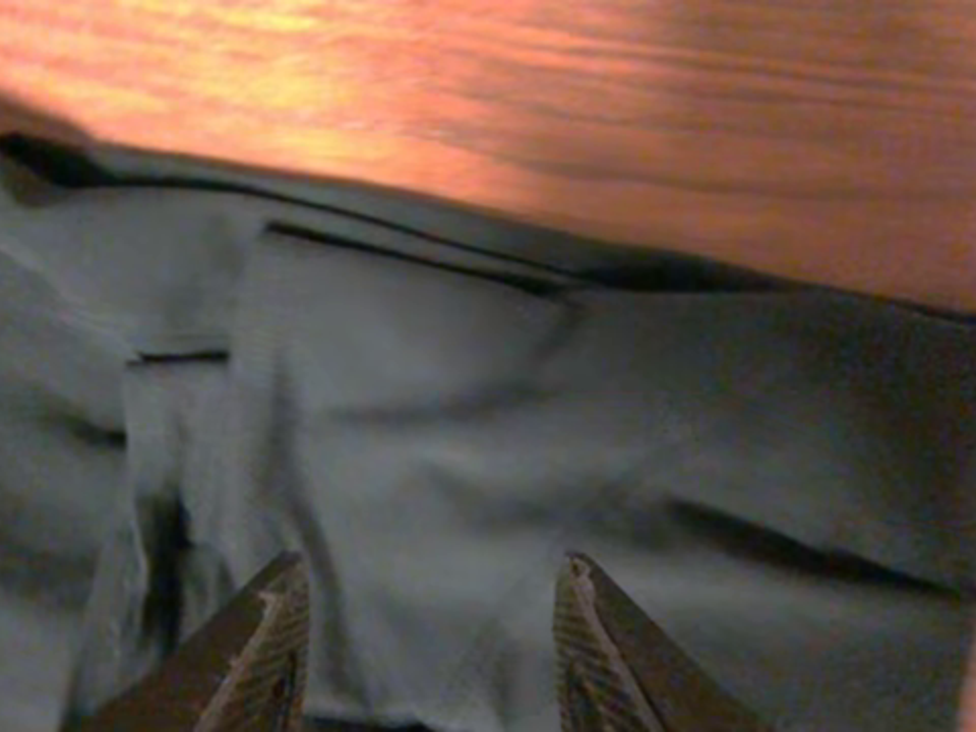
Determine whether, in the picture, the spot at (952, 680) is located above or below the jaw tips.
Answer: Below
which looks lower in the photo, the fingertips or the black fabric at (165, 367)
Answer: The fingertips
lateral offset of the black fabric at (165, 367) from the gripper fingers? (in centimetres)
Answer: Left by 8.1 centimetres
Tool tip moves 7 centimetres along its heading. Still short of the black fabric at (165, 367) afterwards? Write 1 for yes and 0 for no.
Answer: 1
